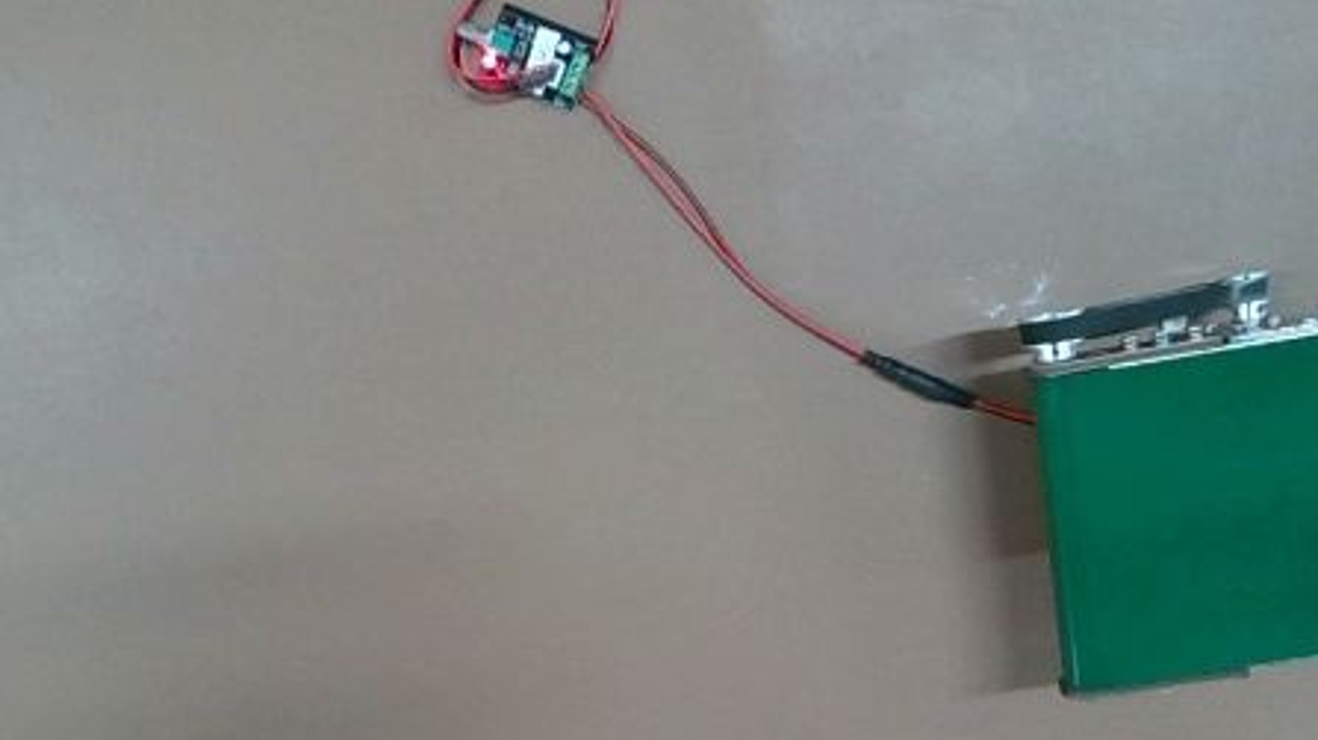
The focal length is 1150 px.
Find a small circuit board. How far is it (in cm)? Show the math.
Position in the image: (523, 39)
Edge pixels: (487, 35), (584, 77)
Apparent span = sqrt((584 - 487)^2 + (77 - 35)^2) = 106 px
Real span ≈ 5.1 cm
Depth = focal length * real span / apparent span = 1150 * 5.1 / 106 = 55.3 cm
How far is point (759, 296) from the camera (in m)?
0.569
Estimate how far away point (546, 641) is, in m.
0.605
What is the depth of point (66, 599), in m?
0.613
